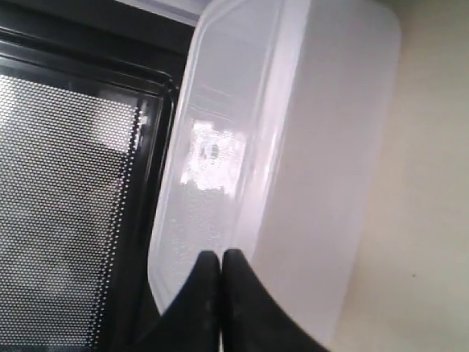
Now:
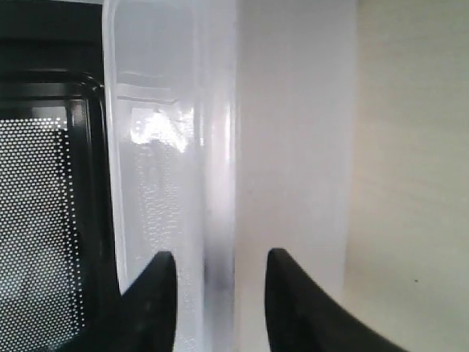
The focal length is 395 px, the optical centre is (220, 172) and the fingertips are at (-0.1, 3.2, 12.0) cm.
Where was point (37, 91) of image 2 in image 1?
[122, 80]
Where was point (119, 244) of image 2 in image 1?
[156, 227]
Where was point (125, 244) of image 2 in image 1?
[162, 226]
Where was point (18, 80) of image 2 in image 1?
[110, 68]
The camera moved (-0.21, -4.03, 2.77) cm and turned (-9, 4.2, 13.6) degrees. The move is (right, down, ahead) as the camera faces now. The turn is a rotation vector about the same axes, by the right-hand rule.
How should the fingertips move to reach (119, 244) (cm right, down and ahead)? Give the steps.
Match in image 1: (156, 227)
Lens distortion: small
With the camera's turn undone = (156, 227) rotated by (9, -4.2, -13.6) degrees = (135, 182)
Parallax in y = 182 - 244 = -62 px
Pixels from centre = 182 - 172 = 10 px
Depth = (focal length · move down - pixels from centre · move ahead) / parallax = (395 · (-4.03) - 10 · 2.77) / (-62) = (-1591.85 - 27.7) / (-62) = -1619.55 / (-62) = 26.1 cm
Right of the camera = (x - centre x) · depth / focal length = (119 - 220) · 26.1 / 395 = -6.7 cm
Down from the camera = (y - centre y) · depth / focal length = (244 - 172) · 26.1 / 395 = 4.8 cm
From the fingertips = (right, down, depth) - fingertips = (-6.7, 4.8, 26.1) - (-0.1, 3.2, 12.0) = (-6.6, 1.6, 14.1) cm
Between the fingers? no
